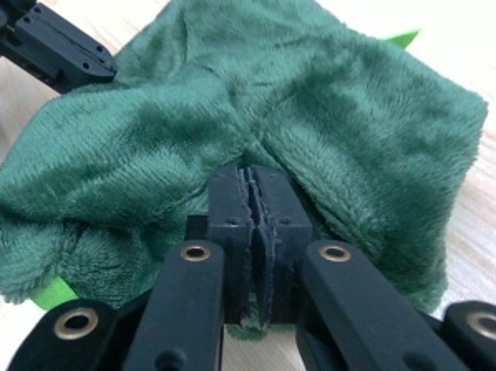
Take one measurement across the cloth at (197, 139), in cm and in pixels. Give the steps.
Actual span ≈ 13.0 cm
Edge pixels: (19, 138), (477, 143)
Apparent span = √((477 - 19)² + (143 - 138)²) = 458 px
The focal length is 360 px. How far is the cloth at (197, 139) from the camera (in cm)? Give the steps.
Depth = focal length × actual span / apparent span = 360 × 13.0 / 458 = 10.2 cm
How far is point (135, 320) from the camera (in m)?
0.061
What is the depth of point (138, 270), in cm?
9.8
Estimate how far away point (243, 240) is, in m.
0.078
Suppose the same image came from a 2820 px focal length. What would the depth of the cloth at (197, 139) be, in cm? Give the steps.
Depth = focal length × actual span / apparent span = 2820 × 13.0 / 458 = 80.0 cm
